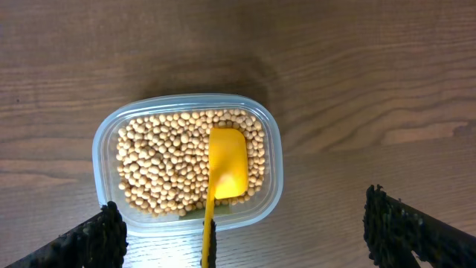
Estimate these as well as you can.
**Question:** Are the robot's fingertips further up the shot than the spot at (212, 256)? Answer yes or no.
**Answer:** yes

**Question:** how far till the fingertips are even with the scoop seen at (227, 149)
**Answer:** 4.5 in

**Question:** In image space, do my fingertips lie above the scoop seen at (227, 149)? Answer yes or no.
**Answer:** no

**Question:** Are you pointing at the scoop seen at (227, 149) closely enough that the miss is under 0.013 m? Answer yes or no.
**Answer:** no

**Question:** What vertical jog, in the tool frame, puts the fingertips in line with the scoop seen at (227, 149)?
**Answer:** down: 1.2 in

